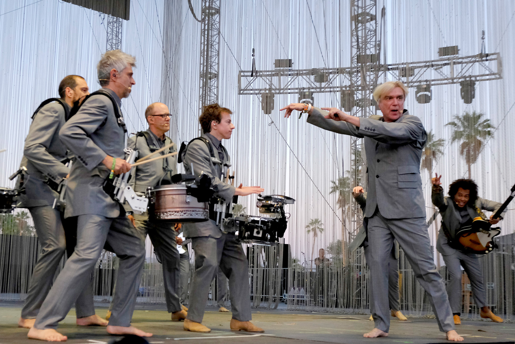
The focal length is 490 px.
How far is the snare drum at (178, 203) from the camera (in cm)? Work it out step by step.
Opposite edges: (148, 203), (208, 202)
Real span ≈ 32.8 cm
Span in pixels = √((208 - 148)² + (203 - 202)²) = 60 px
Depth = focal length · real span / span in pixels = 490 · 32.8 / 60 = 267.9 cm
